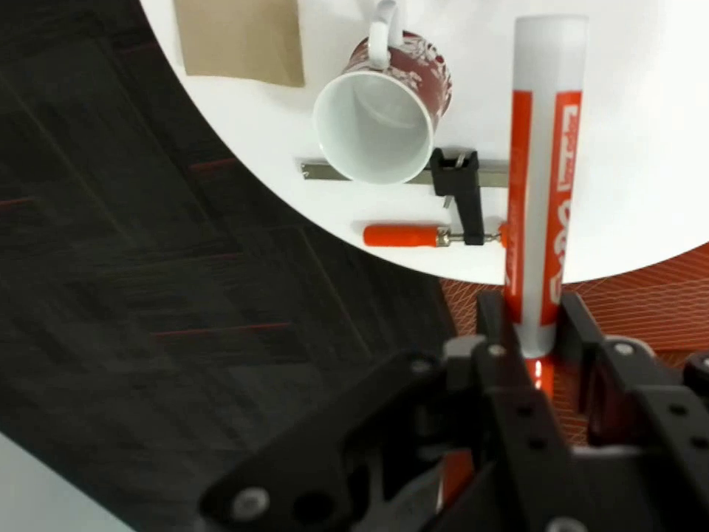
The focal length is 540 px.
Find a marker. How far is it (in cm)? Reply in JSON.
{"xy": [546, 192], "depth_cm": 13.8}
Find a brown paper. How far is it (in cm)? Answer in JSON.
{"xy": [240, 41], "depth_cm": 46.3}
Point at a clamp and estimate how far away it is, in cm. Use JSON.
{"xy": [460, 182], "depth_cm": 49.2}
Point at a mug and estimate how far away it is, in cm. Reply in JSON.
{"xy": [375, 129], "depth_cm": 46.0}
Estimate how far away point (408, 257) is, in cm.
58.8
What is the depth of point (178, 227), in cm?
177.4
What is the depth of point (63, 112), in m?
1.531
